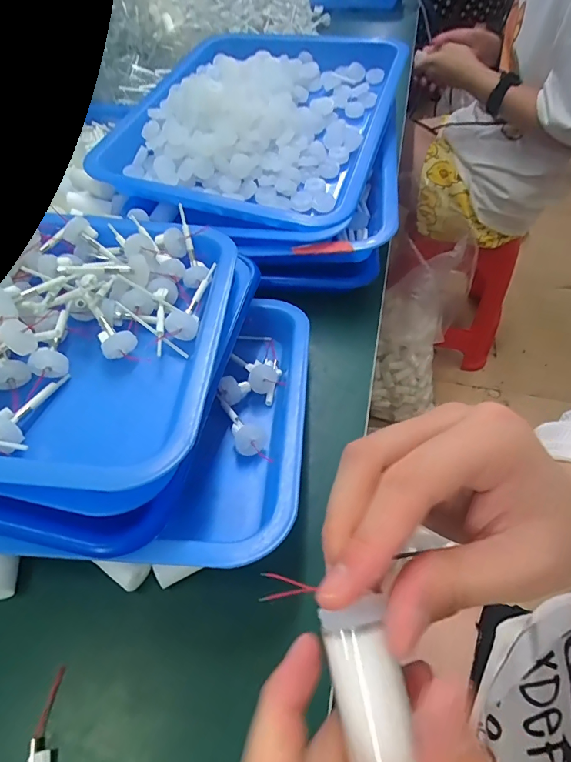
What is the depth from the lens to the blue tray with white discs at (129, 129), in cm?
46.1
